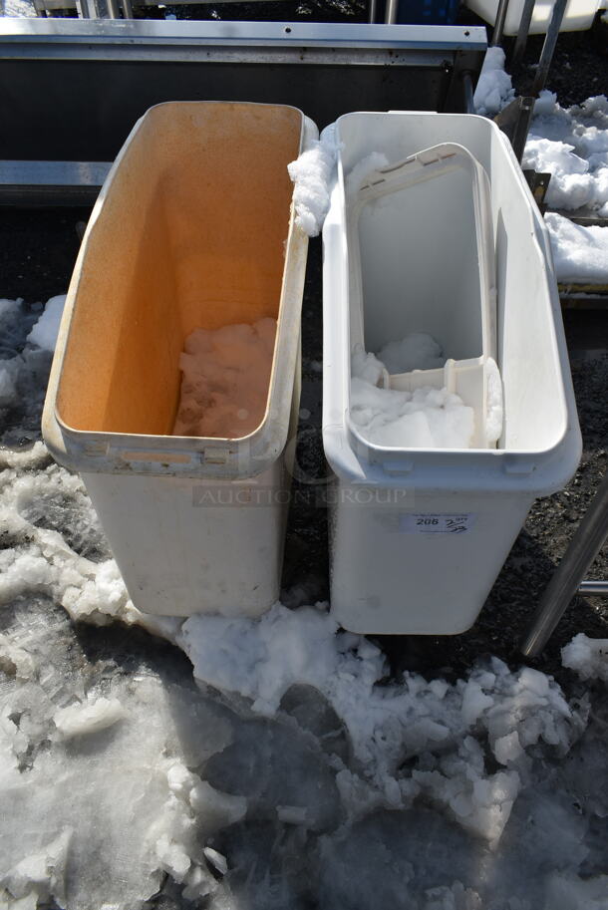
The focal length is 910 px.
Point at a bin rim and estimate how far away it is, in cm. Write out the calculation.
Location: (185, 448)
Opposite edges: (150, 471), (284, 107)
Size in the image = √((284 - 150)² + (471 - 107)²) = 388 px
Real size ≈ 47.8 cm
Distance from the camera = focal length · real size / size in the image = 910 · 47.8 / 388 = 112.1 cm
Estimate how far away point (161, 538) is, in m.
1.26
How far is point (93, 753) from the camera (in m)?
1.33
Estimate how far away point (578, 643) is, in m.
1.42
